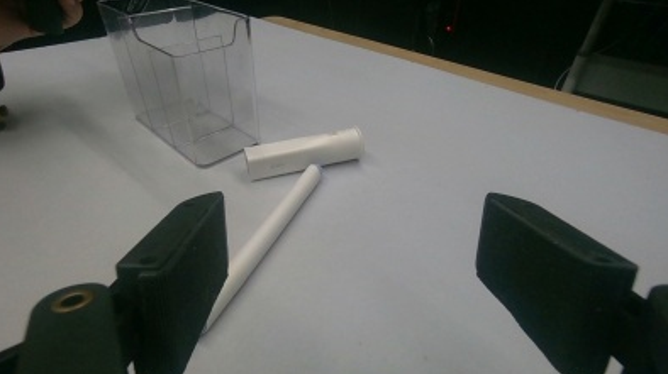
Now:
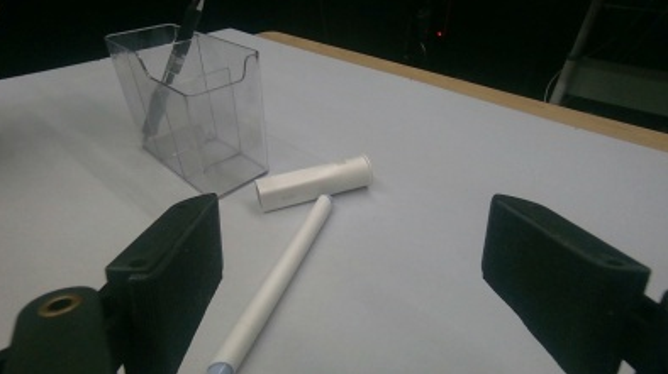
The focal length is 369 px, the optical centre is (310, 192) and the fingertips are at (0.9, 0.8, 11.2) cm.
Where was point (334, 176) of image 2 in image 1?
[325, 147]
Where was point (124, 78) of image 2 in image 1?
[116, 44]
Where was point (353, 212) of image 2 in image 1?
[342, 183]
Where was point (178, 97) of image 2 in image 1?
[166, 58]
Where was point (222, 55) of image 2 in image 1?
[215, 21]
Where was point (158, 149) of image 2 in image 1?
[150, 120]
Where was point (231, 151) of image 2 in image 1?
[223, 123]
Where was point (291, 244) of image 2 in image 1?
[275, 209]
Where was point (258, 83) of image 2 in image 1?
[249, 50]
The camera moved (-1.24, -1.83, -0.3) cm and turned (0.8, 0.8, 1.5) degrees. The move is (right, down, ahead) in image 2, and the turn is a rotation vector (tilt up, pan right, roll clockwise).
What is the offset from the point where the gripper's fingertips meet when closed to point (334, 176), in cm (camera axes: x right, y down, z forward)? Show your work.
Match in image 1: (325, 147)
Lens distortion: small
With the camera's turn undone = (325, 147) rotated by (-0.8, -0.8, -1.5) degrees = (319, 152)
Parallax in y = 152 - 176 = -24 px
Pixels from centre = 152 - 192 = -40 px
Depth = (focal length * move down - pixels from centre * move ahead) / parallax = (369 * (-1.83) - (-40) * (-0.3)) / (-24) = (-675.27 - 12) / (-24) = -687.27 / (-24) = 28.6 cm
Right of the camera = (x - centre x) * depth / focal length = (334 - 310) * 28.6 / 369 = 1.9 cm
Down from the camera = (y - centre y) * depth / focal length = (176 - 192) * 28.6 / 369 = -1.2 cm
From the fingertips = (right, down, depth) - fingertips = (1.9, -1.2, 28.6) - (0.9, 0.8, 11.2) = (1.0, -2.0, 17.4) cm
Between the fingers? no
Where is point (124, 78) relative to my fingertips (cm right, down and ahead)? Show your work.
Match in image 1: (116, 44)
Lens distortion: small
With the camera's turn undone = (116, 44) rotated by (-0.8, -0.8, -1.5) degrees = (107, 54)
Parallax in y = 54 - 78 = -24 px
Pixels from centre = 54 - 192 = -138 px
Depth = (focal length * move down - pixels from centre * move ahead) / parallax = (369 * (-1.83) - (-138) * (-0.3)) / (-24) = (-675.27 - 41.4) / (-24) = -716.67 / (-24) = 29.9 cm
Right of the camera: about -15.3 cm
Down from the camera: about -9.3 cm
From the fingertips = (right, down, depth) - fingertips = (-15.3, -9.3, 29.9) - (0.9, 0.8, 11.2) = (-16.2, -10.1, 18.7) cm
Between the fingers? no
